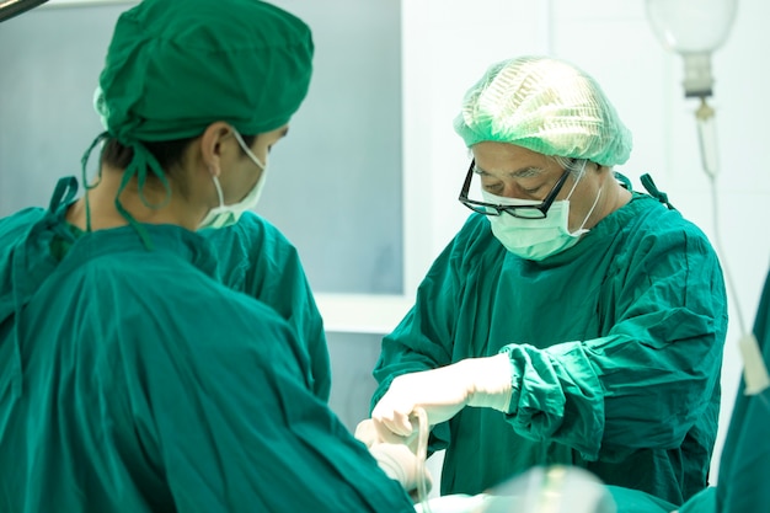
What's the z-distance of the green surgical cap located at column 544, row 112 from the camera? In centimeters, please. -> Approximately 200.9 cm.
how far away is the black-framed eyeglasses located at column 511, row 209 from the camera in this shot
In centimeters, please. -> Maybe 204.6 cm.
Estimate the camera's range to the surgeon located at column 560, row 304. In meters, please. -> It's 2.070 m away.
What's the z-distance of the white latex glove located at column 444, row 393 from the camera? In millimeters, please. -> 1920 mm, roughly.
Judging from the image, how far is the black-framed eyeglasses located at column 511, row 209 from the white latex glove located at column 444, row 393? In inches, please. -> About 11.5 in apart.
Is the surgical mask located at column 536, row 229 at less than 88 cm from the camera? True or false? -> False
